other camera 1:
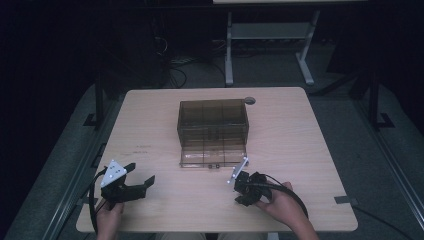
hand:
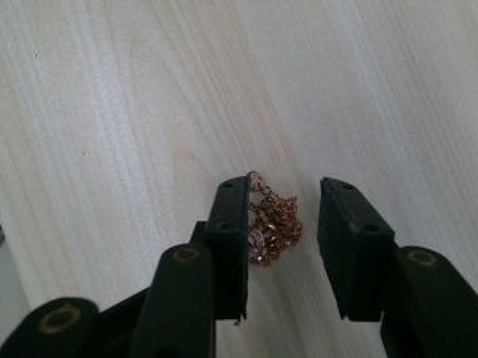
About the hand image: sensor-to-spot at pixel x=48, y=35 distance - 0.120 metres
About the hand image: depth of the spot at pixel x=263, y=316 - 0.113 metres
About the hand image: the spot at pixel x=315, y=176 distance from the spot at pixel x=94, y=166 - 0.079 metres
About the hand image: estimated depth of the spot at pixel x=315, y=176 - 0.113 metres
